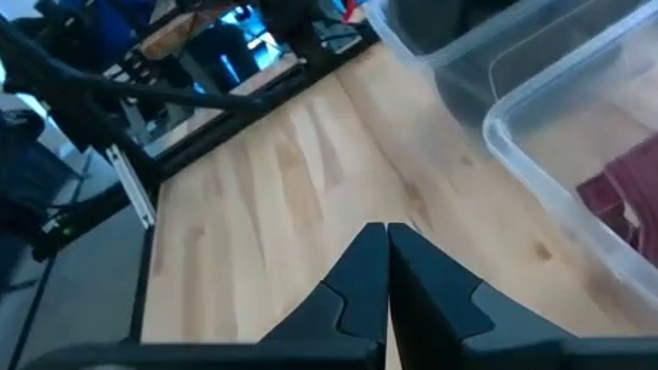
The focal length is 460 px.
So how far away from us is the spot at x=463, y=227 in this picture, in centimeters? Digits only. 43.4
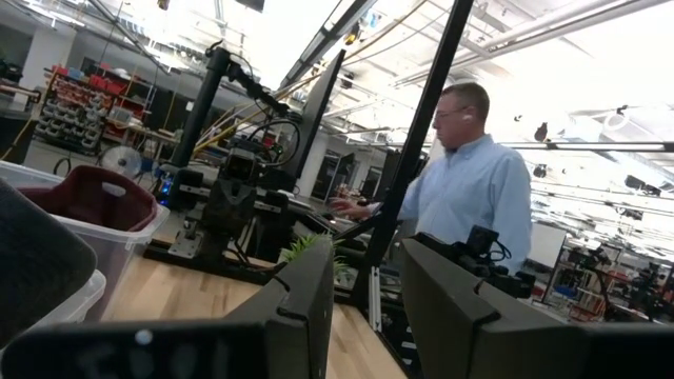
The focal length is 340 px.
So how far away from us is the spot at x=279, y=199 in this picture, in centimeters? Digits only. 61.5
